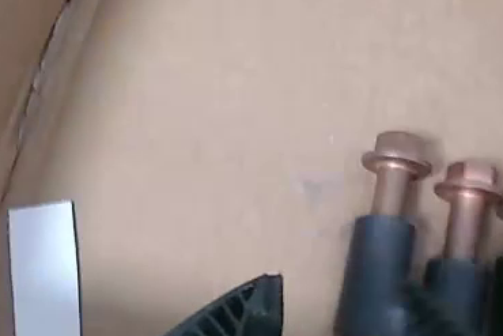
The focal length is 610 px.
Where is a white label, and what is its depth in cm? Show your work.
Location: (46, 287)
Opposite edges: (13, 293), (81, 288)
Size in the image = sqrt((81 - 13)^2 + (293 - 288)^2) = 68 px
Physical size ≈ 1.9 cm
Distance = focal length * physical size / size in the image = 610 * 1.9 / 68 = 17.0 cm
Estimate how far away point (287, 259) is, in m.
0.18
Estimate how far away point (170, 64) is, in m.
0.20
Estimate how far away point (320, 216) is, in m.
0.18
